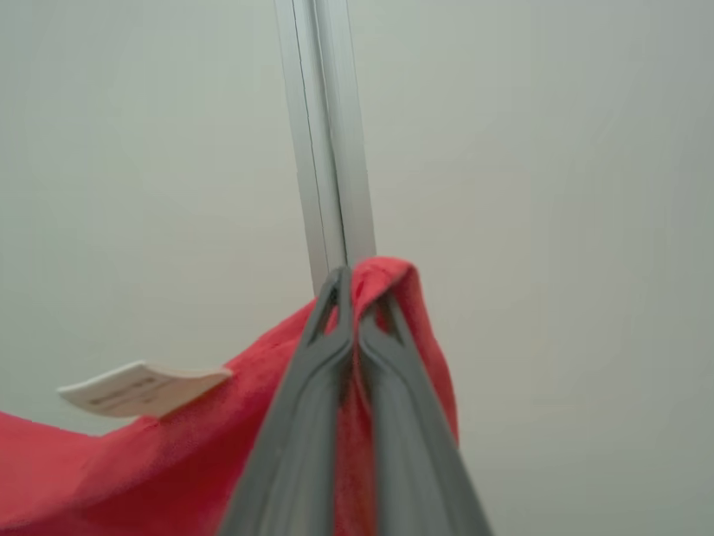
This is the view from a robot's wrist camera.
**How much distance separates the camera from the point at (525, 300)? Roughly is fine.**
~41 centimetres

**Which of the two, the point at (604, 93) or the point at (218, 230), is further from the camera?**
The point at (218, 230)

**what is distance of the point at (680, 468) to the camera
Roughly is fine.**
~40 centimetres

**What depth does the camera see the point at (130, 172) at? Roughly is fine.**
~48 centimetres

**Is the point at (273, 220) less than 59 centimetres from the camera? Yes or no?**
Yes

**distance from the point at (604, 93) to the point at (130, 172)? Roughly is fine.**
~49 centimetres

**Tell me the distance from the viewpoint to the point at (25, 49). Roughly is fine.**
~49 centimetres

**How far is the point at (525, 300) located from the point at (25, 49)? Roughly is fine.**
~63 centimetres

